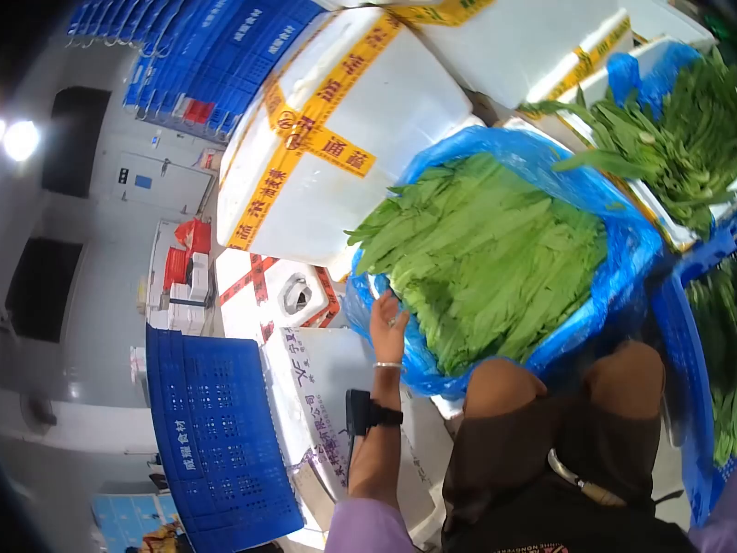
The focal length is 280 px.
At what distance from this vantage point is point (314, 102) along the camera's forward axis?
17.15 inches

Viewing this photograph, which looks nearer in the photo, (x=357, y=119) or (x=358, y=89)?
(x=358, y=89)

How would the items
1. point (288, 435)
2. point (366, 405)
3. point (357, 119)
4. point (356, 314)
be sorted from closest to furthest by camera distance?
point (366, 405), point (357, 119), point (288, 435), point (356, 314)

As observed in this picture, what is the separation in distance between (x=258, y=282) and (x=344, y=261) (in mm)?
404

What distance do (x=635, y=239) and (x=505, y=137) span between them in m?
0.32

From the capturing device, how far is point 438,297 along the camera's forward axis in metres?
0.62

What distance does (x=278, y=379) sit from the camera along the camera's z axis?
2.021 ft

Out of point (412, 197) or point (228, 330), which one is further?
point (228, 330)

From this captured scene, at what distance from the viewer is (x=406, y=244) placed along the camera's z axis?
0.65 meters

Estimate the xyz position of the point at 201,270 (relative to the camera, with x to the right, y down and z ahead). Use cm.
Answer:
(-197.2, -9.9, 293.0)

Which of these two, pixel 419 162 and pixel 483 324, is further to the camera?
pixel 419 162

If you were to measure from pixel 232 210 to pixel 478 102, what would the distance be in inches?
29.28

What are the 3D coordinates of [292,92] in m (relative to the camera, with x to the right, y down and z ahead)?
(-0.146, -0.333, 0.422)

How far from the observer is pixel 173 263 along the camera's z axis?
3619 mm

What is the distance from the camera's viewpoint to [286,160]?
509mm

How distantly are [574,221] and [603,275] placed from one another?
130mm

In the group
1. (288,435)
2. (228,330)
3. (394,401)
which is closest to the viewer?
(394,401)

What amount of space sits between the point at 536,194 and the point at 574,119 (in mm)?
253

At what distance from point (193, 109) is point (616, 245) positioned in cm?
195.8

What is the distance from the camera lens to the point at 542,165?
41.9 cm

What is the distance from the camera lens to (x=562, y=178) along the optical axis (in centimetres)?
41.5

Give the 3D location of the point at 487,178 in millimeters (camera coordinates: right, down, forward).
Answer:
(239, -205, 522)

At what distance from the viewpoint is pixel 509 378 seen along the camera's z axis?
395mm
